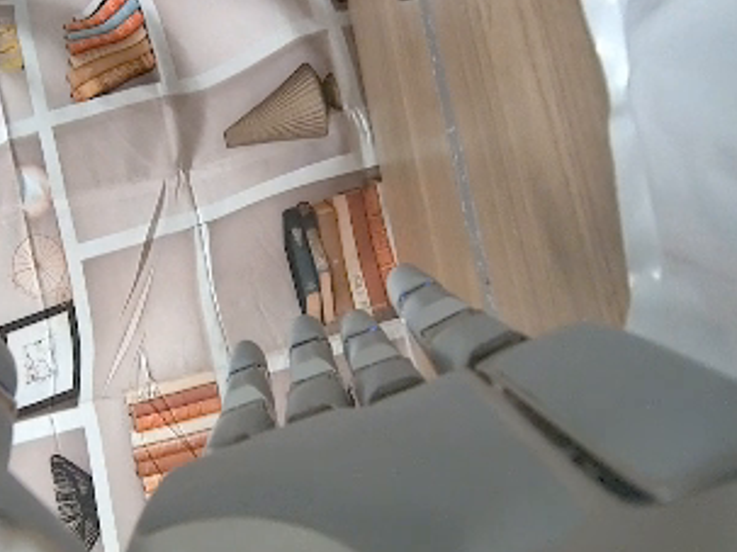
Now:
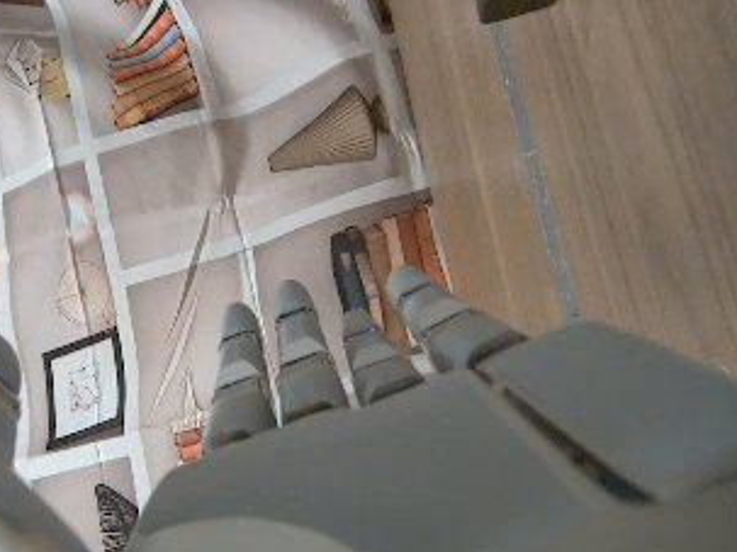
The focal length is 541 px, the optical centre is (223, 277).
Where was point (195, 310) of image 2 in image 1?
[151, 283]
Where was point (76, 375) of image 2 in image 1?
[31, 348]
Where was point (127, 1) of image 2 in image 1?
out of view
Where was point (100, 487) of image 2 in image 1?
[56, 458]
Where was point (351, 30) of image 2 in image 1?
[306, 6]
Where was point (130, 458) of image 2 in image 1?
[84, 429]
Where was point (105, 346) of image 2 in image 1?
[61, 319]
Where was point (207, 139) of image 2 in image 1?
[164, 113]
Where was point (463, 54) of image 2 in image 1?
[401, 32]
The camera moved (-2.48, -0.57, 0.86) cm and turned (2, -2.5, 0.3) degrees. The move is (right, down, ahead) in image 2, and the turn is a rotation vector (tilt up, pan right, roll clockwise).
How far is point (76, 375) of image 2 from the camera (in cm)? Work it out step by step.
In image 1: (31, 348)
Lens distortion: small
Corrected for the turn = (31, 348) rotated by (-2, 2.5, -0.3) degrees = (57, 367)
Shift in x = 57 - 76 = -19 px
Pixels from centre = 57 - 223 = -166 px
Depth = (focal length × move right - pixels from centre × move ahead) / shift = (541 × (-2.48) - (-166) × 0.86) / (-19) = (-1341.68 - (-142.76)) / (-19) = -1198.92 / (-19) = 63.1 cm
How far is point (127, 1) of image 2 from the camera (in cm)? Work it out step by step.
In image 1: out of view, so can't triangulate
Depth ≈ 69.9 cm
